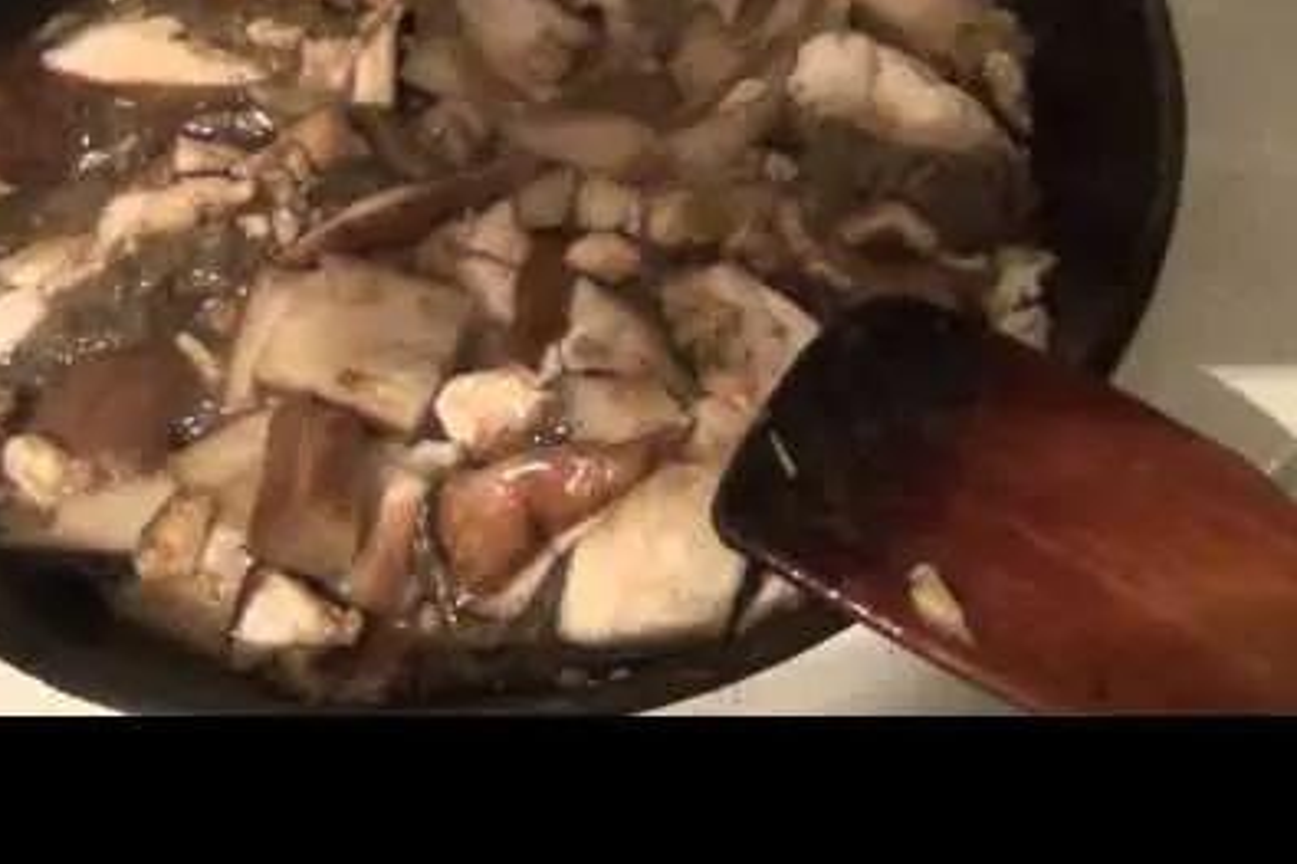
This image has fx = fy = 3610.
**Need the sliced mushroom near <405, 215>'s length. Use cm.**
Maybe 5.0 centimeters.

